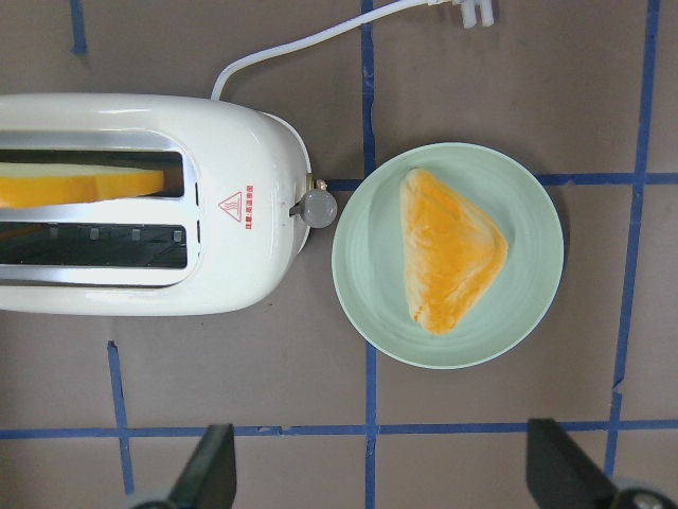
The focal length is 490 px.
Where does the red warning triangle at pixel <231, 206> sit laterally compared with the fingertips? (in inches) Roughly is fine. Left: 3 in.
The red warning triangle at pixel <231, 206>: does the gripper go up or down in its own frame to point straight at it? Up.
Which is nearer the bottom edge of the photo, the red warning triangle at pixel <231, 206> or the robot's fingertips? The robot's fingertips.
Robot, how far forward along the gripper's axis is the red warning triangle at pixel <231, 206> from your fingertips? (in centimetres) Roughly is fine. ~13 cm.
